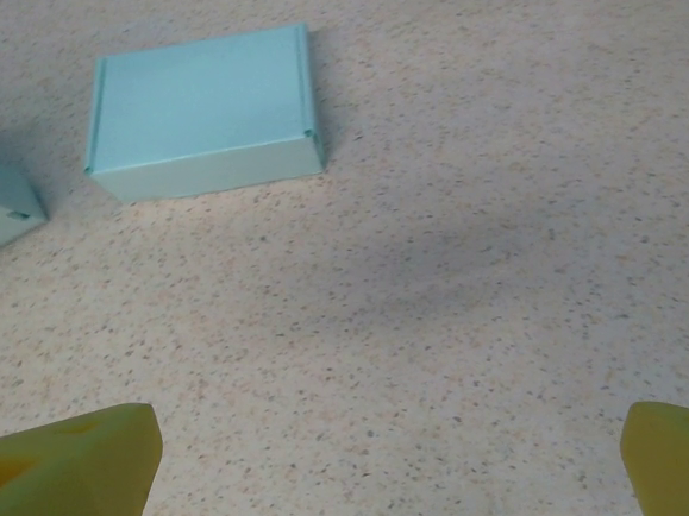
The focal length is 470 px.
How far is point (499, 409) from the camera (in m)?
0.265
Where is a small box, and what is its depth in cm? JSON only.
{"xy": [210, 115], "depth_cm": 30.8}
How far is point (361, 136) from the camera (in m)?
0.344
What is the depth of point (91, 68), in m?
0.389
